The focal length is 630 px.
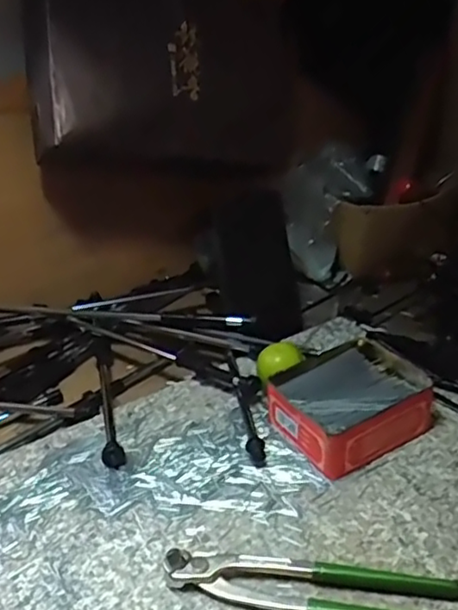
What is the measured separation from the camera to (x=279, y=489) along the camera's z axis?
1.690 feet

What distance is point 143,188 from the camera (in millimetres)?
767

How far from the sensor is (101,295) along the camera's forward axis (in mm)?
851

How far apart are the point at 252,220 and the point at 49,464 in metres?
0.343

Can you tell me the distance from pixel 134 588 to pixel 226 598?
0.067 metres

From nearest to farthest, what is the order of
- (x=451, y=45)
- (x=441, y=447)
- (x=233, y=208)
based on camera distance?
(x=441, y=447), (x=233, y=208), (x=451, y=45)

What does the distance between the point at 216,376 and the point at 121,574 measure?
0.233 m

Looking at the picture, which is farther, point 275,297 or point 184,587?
point 275,297

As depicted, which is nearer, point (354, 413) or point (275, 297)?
point (354, 413)

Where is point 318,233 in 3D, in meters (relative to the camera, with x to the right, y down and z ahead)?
(0.122, -0.098, 0.865)

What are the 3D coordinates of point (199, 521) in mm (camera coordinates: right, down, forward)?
(-23, 171, 491)

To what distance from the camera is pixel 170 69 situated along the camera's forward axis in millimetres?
698

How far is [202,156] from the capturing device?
0.715 meters

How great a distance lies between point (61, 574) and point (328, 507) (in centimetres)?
21.0

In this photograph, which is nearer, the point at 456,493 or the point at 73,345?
the point at 456,493

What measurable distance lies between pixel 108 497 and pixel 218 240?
0.337 m

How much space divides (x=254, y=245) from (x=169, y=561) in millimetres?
386

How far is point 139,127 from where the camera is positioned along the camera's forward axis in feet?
2.234

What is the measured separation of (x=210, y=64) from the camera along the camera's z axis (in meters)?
0.735

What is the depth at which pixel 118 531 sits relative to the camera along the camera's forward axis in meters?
0.489

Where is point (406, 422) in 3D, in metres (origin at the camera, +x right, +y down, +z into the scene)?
(0.158, 0.105, 0.558)

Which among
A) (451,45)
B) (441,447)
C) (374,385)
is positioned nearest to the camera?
(441,447)

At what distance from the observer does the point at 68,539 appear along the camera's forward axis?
0.484 meters
